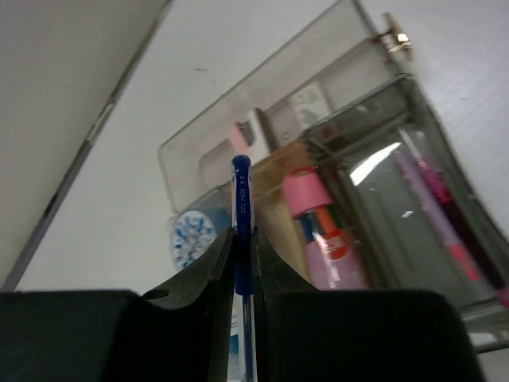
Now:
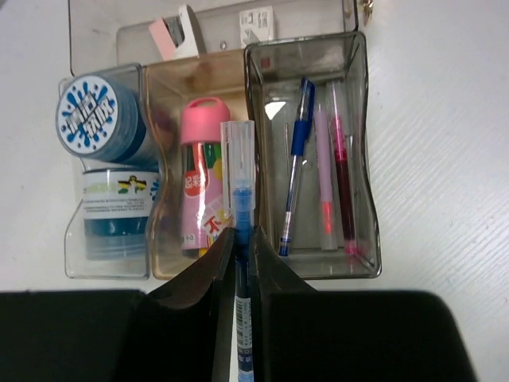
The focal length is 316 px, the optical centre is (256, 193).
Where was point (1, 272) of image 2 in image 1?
[128, 266]
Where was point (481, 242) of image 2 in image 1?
out of view
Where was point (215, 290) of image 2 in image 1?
on the gripper
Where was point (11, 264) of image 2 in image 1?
[134, 260]
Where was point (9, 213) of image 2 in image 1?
[134, 219]
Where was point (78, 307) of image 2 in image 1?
on the gripper
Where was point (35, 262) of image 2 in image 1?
[149, 260]
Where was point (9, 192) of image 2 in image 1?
[135, 203]
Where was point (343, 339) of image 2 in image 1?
on the gripper
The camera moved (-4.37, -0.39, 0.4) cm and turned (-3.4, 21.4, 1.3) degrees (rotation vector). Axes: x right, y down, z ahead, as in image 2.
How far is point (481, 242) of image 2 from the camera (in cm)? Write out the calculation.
In image 1: out of view, so can't triangulate
Estimated depth ≈ 24.1 cm
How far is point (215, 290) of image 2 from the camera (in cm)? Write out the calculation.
In image 1: it moves with the camera, so can't triangulate
Estimated depth ≈ 7.8 cm
